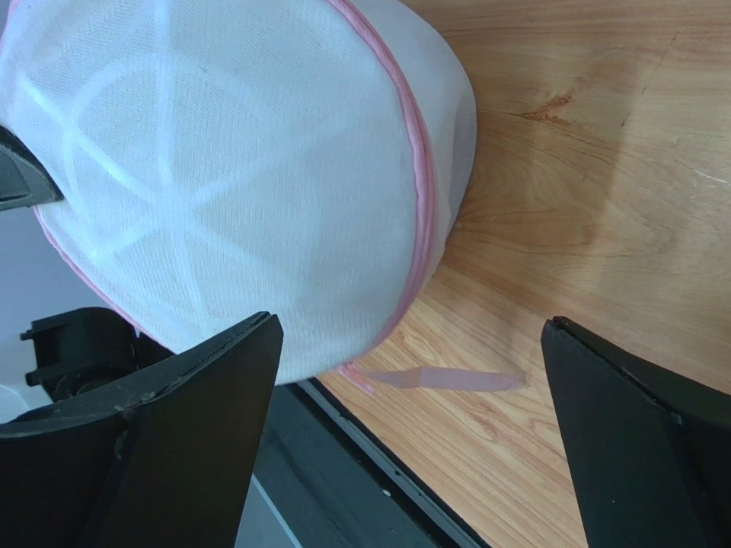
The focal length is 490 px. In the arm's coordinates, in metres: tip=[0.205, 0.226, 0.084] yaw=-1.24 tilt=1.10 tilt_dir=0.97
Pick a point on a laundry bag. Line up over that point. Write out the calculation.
Laundry bag: pixel (246, 128)
Where the gripper would land: (554, 303)
Offset right in the picture: about -0.036 m
Offset up in the picture: about 0.061 m
Picture right, in the arm's axes = (cos(yaw), sin(yaw)) = (cos(-1.24), sin(-1.24)) = (0.325, -0.946)
Picture up, in the arm's axes = (-sin(yaw), cos(yaw)) = (0.946, 0.325)
Move = offset right * picture right + offset up * picture up = -0.036 * (0.325, -0.946) + 0.061 * (0.946, 0.325) = (0.046, 0.054) m
Target = tip + move = (0.205, 0.226) + (0.046, 0.054) = (0.251, 0.280) m
Distance to move = sqrt(0.046^2 + 0.054^2) = 0.071 m
Lined up already (within 0.02 m)? 0.071 >= 0.02, so no
